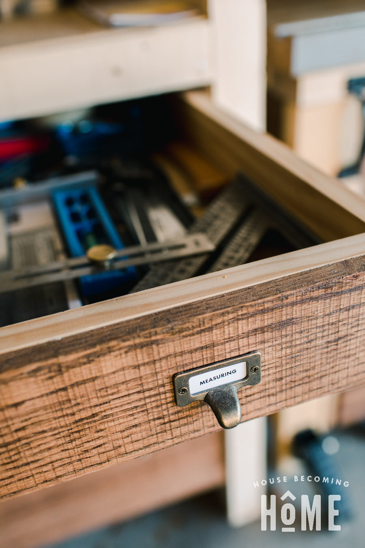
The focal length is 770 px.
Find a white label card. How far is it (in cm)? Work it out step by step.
Position in the image: (217, 377)
Edge pixels: (189, 387), (247, 367)
Size in the image = √((247 - 189)² + (387 - 367)²) = 61 px
Physical size ≈ 4.8 cm
Depth = focal length × physical size / size in the image = 770 × 4.8 / 61 = 60.6 cm
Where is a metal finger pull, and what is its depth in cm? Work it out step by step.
Position in the image: (219, 386)
Edge pixels: (175, 400), (260, 372)
Size in the image = √((260 - 175)² + (400 - 372)²) = 89 px
Physical size ≈ 6.9 cm
Depth = focal length × physical size / size in the image = 770 × 6.9 / 89 = 59.7 cm
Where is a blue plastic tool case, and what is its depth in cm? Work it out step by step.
Position in the image: (87, 223)
Edge pixels: (71, 189), (120, 293)
Size in the image = √((120 - 71)² + (293 - 189)²) = 115 px
Physical size ≈ 12.0 cm
Depth = focal length × physical size / size in the image = 770 × 12.0 / 115 = 80.3 cm
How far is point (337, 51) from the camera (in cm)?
89.6
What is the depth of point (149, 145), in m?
1.049
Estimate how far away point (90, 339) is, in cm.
55.7
